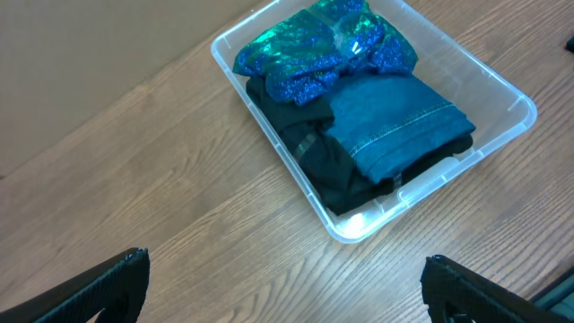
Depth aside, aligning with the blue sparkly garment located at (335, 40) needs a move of 66 mm to the right and 46 mm up.
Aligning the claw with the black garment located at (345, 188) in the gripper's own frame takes 78 mm to the right and 134 mm down.
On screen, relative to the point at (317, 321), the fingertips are higher.
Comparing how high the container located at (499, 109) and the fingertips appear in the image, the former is higher.
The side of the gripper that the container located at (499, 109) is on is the right.
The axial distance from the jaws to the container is 286 mm.
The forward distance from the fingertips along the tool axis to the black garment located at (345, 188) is 268 mm.
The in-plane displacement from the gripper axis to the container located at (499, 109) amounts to 266 mm to the right and 27 mm down.
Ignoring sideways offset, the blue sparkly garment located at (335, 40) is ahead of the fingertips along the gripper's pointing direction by 369 mm.
